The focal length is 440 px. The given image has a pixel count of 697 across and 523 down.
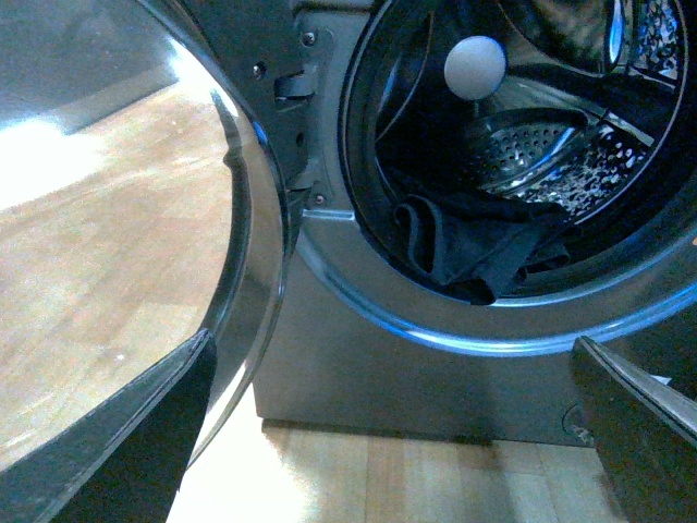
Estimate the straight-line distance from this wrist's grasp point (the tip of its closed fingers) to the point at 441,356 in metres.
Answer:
0.462

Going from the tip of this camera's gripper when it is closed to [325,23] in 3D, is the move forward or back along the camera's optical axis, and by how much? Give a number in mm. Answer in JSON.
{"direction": "forward", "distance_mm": 247}

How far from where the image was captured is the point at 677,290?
0.467 metres

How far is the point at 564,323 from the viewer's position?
0.505 meters

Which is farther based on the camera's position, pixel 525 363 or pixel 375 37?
pixel 525 363

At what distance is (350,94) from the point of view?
38.1 cm

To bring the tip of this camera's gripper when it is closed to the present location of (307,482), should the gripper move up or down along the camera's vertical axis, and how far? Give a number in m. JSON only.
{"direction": "down", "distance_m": 0.276}

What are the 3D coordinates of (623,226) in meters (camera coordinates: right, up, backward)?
(0.301, 0.046, -0.472)

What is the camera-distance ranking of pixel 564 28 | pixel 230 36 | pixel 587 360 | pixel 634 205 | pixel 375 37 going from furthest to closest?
pixel 564 28
pixel 634 205
pixel 375 37
pixel 230 36
pixel 587 360

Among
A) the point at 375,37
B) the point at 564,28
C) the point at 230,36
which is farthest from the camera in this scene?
the point at 564,28

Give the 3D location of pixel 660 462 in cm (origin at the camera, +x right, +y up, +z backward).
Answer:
(5.4, -3.3, -7.4)

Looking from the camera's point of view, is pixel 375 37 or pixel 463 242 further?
pixel 463 242

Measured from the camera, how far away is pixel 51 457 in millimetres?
62

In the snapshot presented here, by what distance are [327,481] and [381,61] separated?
0.527 meters

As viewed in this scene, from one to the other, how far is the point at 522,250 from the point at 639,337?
0.618ft

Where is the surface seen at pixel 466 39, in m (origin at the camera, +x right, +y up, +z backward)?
(0.192, 0.370, -0.699)

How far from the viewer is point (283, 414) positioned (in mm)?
636

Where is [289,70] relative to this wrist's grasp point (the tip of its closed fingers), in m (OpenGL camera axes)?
(-0.055, 0.169, -0.227)

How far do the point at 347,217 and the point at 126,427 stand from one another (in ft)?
1.286

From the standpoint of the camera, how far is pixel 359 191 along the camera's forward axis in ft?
1.448

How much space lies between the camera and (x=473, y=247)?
470 mm

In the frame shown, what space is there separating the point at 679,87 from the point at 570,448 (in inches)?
19.75

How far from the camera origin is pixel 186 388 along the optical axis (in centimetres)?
8.3

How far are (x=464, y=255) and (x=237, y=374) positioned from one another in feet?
0.871

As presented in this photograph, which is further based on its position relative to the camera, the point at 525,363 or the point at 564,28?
the point at 564,28

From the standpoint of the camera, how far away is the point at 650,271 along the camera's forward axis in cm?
45.9

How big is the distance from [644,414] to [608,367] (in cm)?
1.1
